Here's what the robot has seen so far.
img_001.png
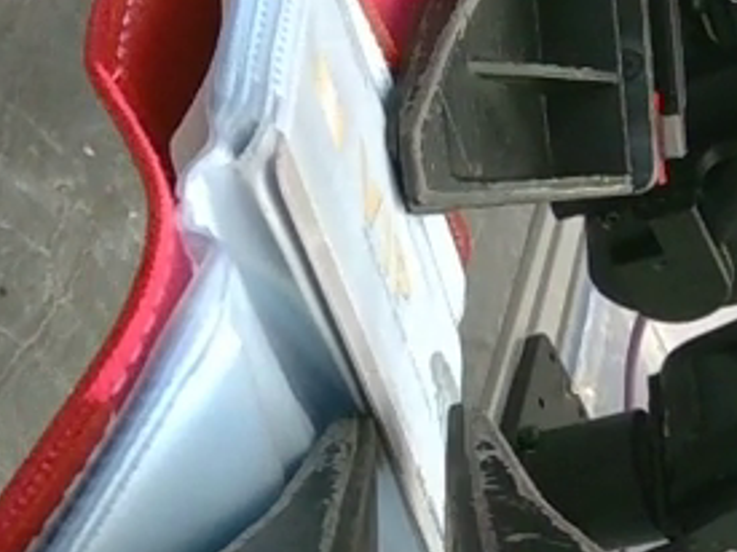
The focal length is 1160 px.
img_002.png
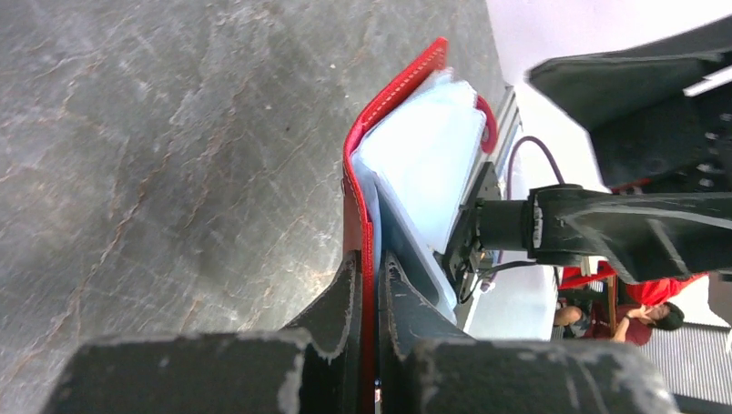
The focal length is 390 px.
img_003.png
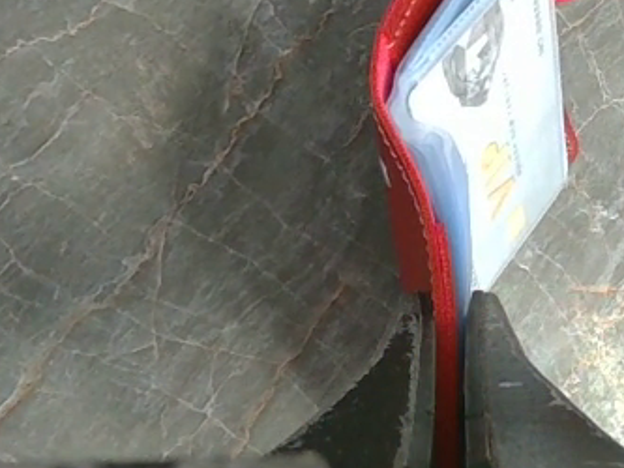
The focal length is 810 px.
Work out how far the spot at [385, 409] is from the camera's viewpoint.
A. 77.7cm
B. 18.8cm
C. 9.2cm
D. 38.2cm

C

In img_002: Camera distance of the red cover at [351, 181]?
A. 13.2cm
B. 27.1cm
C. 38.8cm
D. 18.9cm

A

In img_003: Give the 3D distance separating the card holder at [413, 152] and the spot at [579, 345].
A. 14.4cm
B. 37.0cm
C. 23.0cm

A

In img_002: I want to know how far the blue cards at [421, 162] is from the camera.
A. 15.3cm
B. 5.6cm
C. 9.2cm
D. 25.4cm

A

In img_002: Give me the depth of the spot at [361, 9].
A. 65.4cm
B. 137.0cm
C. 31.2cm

C

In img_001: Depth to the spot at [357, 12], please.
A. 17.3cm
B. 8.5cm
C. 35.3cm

A

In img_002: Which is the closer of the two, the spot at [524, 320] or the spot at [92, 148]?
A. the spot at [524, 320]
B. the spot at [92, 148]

B

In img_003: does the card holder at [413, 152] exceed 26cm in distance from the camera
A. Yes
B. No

B

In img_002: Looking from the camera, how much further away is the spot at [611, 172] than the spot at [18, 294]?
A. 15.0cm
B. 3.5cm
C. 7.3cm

C

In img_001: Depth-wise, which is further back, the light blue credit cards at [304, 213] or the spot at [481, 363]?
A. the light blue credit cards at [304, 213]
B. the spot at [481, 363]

B

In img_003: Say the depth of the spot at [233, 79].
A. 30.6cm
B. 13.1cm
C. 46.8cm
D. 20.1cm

D

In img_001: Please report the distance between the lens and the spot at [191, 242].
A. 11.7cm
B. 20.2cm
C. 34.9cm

A

